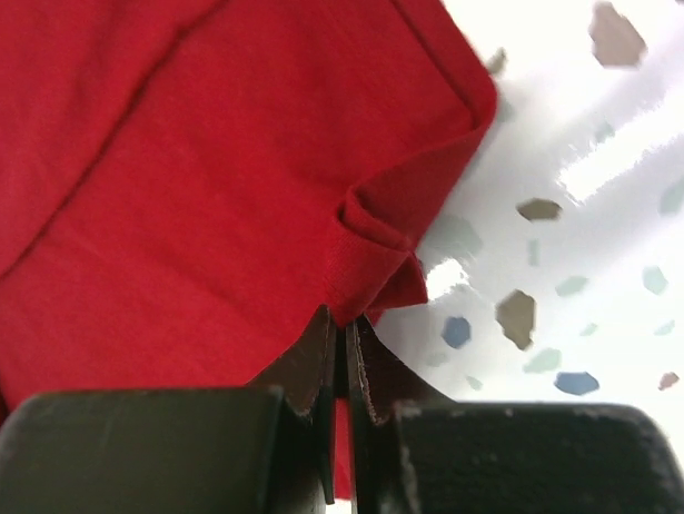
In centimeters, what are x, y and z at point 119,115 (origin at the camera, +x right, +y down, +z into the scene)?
(-10.1, -6.4, 19.8)

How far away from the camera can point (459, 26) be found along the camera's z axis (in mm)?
140

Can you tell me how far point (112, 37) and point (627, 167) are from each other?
7.96 inches

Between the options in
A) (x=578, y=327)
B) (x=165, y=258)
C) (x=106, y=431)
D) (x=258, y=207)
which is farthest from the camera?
(x=165, y=258)

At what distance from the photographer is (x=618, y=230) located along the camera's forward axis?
0.147 m

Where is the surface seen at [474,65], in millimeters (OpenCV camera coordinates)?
(43, -62, 142)

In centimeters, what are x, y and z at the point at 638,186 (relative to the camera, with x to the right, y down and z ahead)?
(9.6, -2.3, 14.0)

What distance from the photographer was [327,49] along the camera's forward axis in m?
0.156

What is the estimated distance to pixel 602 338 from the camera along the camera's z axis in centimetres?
16.4

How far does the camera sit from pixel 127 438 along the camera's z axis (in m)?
0.031

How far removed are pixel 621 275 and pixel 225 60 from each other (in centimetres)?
16.7

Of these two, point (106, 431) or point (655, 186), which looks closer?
point (106, 431)

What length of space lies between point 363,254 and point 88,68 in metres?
0.159

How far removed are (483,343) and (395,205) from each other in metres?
0.076

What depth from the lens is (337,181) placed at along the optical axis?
17.6 cm

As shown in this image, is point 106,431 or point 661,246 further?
point 661,246

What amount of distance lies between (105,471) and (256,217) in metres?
0.170

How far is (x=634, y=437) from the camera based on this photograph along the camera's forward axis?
0.031m

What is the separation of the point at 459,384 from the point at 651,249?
9.3cm

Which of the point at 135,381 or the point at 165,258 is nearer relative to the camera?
the point at 165,258

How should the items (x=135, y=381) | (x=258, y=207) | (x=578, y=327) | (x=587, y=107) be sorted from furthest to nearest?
1. (x=135, y=381)
2. (x=258, y=207)
3. (x=578, y=327)
4. (x=587, y=107)

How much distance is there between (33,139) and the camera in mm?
223

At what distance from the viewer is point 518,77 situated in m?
0.140
